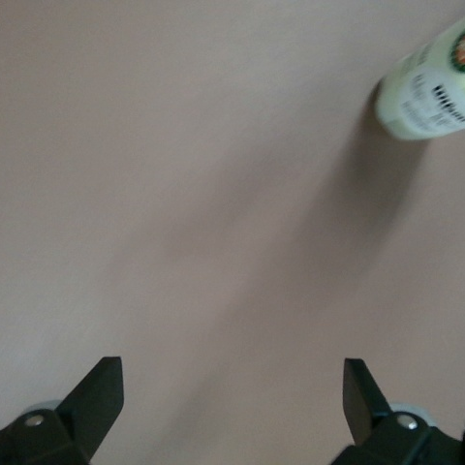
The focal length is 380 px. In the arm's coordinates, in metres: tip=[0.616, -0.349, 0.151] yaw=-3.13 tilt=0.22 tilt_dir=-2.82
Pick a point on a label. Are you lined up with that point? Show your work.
Label: at (435, 106)
Spot straight below the gripper: (206, 307)
Offset right in the picture: about 0.166 m
Offset up in the picture: about 0.153 m
Picture right, in the arm's axes = (cos(yaw), sin(yaw)) = (cos(-3.13), sin(-3.13)) = (-1.000, -0.012)
Picture up, in the arm's axes = (-sin(yaw), cos(yaw)) = (0.012, -1.000)
Move = offset right * picture right + offset up * picture up = 0.166 * (-1.000, -0.012) + 0.153 * (0.012, -1.000) = (-0.164, -0.155) m
Goal = tip + move = (0.616, -0.349) + (-0.164, -0.155) = (0.452, -0.504) m
Distance to move = sqrt((-0.164)^2 + (-0.155)^2) = 0.226 m
Lined up (within 0.02 m)? 0.226 >= 0.02, so no
